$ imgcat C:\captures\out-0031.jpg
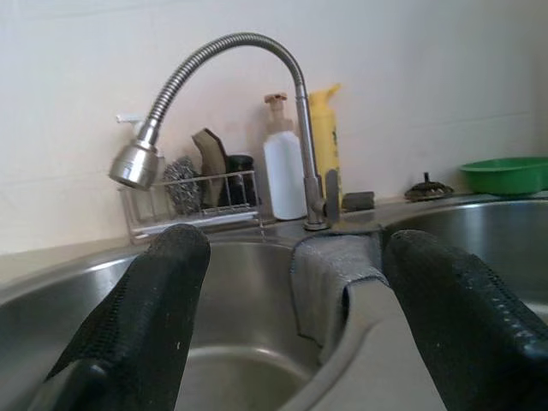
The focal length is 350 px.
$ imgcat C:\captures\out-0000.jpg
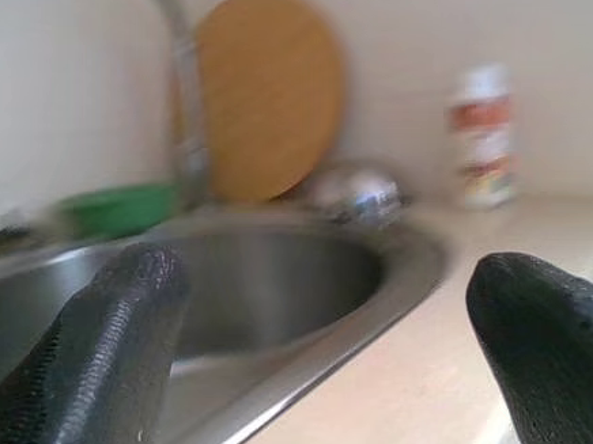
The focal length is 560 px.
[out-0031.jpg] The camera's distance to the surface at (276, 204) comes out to 54.3 centimeters.
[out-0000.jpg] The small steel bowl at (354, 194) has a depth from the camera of 59.4 centimeters.
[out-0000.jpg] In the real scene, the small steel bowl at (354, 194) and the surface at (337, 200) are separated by 1.9 centimeters, point to point.
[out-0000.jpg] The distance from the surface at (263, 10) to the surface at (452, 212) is 39.4 centimeters.
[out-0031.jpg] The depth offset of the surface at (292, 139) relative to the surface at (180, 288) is 44.7 centimeters.
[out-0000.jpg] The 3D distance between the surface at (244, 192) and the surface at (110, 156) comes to 19.1 centimeters.
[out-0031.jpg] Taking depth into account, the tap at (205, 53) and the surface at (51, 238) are 42.8 centimeters apart.
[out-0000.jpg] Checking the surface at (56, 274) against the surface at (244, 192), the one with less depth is the surface at (56, 274).
